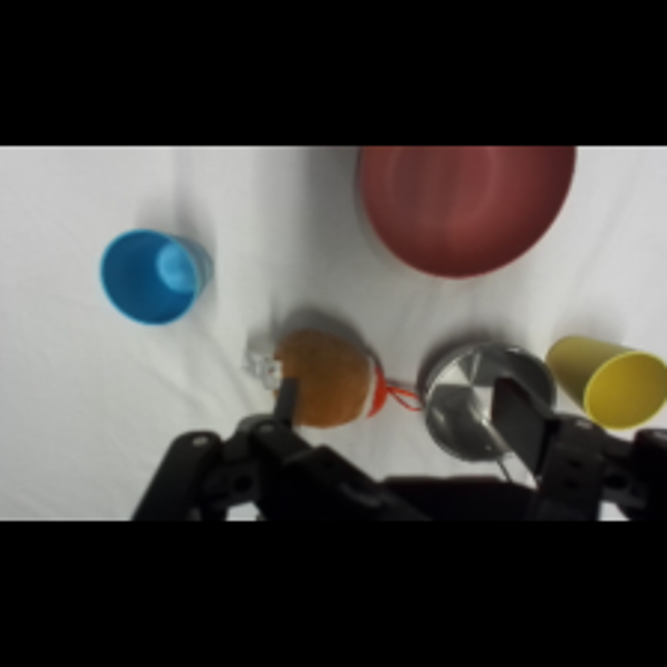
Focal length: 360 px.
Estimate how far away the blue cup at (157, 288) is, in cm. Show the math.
Actual size: about 8.7 cm
Edge pixels: (157, 233), (157, 323)
Size in pixels = 323 - 233 = 90 px
Depth = focal length * actual size / size in pixels = 360 * 8.7 / 90 = 34.8 cm
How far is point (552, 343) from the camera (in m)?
0.41
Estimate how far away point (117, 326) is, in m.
0.39
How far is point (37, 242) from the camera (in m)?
0.36
